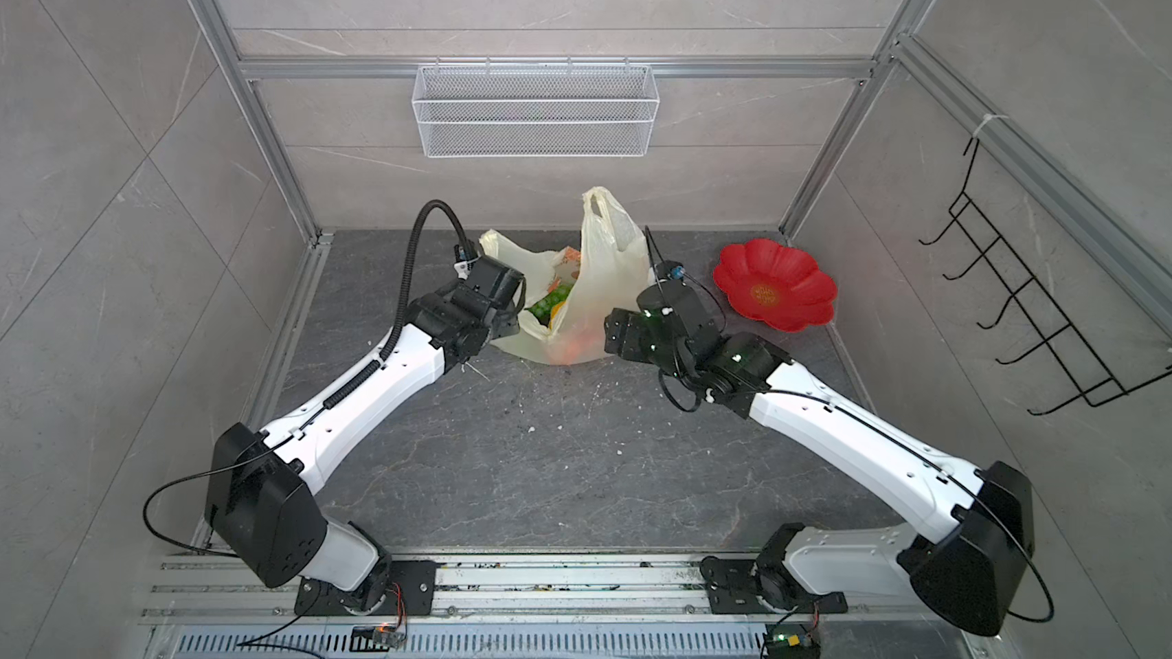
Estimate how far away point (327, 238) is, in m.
1.248
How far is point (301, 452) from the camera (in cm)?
43.1
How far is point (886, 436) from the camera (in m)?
0.459
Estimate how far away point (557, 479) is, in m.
0.859
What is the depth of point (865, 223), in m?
1.012
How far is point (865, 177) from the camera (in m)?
1.004
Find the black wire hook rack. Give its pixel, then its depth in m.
(1096, 384), 0.592 m
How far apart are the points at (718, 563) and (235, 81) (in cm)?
116.6
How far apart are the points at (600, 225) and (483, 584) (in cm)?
58.3
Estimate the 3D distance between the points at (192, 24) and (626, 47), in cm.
74.6
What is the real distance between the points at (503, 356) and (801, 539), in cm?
56.2
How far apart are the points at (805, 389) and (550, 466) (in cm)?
49.1
